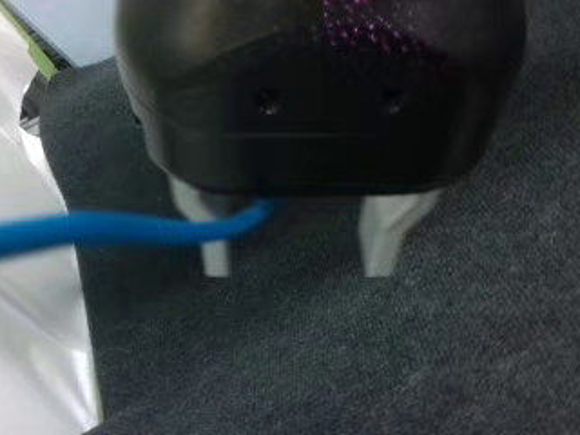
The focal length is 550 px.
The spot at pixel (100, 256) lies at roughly 63.6 cm from the camera.
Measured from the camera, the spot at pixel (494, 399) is 35.8 cm away.
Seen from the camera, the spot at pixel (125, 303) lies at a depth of 59.6 cm.
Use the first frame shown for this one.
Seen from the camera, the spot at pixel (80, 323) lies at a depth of 57.1 cm.
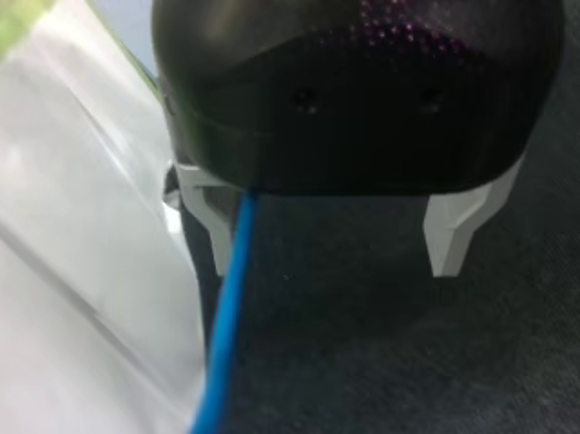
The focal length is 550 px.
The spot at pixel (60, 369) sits 40.9 cm from the camera.
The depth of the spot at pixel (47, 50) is 57.8 cm.
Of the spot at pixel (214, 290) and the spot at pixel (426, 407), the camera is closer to the spot at pixel (426, 407).
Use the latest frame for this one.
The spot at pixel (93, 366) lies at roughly 44.6 cm from the camera.
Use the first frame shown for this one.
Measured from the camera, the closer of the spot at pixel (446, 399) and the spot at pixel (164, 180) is the spot at pixel (446, 399).
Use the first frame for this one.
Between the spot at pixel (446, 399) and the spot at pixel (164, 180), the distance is 41.9 cm.
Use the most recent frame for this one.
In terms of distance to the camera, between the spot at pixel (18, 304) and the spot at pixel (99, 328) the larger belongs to the spot at pixel (99, 328).
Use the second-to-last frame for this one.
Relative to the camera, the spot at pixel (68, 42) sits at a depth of 84.4 cm.
